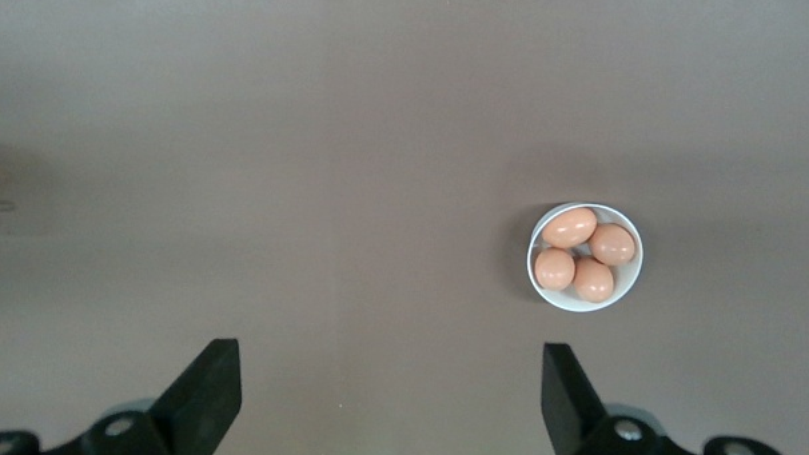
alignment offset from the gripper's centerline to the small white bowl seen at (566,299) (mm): right by 159 and down by 125
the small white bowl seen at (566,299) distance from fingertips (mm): 416
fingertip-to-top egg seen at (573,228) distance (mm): 396
